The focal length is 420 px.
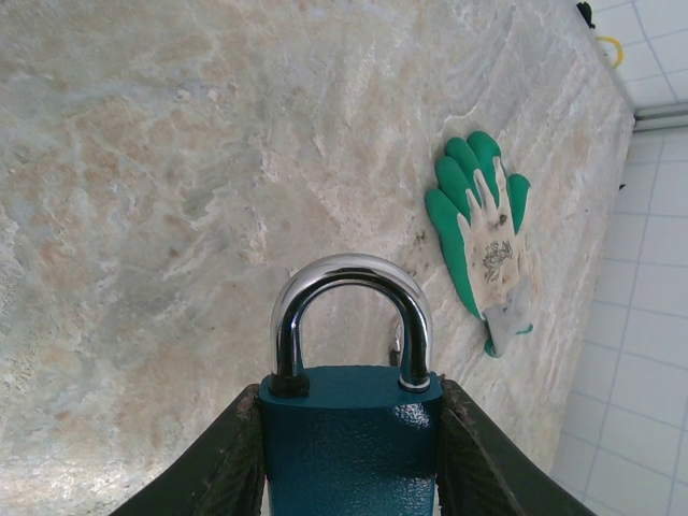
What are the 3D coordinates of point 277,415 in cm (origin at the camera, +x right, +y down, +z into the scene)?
(-1.3, 3.1, 8.3)

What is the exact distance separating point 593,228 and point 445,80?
356 mm

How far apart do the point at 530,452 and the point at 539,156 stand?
1.179 ft

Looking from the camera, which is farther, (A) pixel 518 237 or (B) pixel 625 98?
(B) pixel 625 98

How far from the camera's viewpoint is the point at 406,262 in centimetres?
34.1

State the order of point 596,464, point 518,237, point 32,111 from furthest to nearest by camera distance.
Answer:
point 596,464, point 518,237, point 32,111

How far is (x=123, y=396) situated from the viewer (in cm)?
21.8

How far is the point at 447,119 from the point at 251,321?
23.3 centimetres

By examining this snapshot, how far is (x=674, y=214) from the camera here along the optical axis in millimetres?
617

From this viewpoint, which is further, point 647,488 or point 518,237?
point 647,488

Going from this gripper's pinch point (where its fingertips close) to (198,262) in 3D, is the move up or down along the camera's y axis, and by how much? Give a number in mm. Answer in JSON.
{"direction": "up", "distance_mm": 31}

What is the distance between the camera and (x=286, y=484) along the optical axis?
0.09 m

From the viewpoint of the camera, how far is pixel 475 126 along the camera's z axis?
378 mm

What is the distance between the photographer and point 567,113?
0.48 meters

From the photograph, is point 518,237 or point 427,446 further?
point 518,237

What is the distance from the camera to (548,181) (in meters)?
0.47

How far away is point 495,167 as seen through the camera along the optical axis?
14.48 inches

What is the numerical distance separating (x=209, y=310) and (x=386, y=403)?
7.11 inches

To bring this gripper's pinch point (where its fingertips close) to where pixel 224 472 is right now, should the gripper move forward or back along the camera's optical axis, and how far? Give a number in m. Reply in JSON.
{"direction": "back", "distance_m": 0.034}

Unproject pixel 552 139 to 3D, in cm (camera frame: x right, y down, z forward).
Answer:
(23.4, -13.5, 46.7)

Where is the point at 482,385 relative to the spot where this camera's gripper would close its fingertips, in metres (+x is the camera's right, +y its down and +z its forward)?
(0.143, 0.096, 0.338)

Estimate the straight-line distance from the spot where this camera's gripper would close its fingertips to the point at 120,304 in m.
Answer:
0.16

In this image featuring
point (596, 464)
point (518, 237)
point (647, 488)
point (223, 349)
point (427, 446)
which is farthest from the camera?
point (596, 464)

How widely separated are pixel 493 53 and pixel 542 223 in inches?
7.63

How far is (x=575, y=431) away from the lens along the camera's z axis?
2.075 feet

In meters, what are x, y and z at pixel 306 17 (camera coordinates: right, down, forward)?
(-0.022, -0.151, 0.260)

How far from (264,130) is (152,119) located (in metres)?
0.06
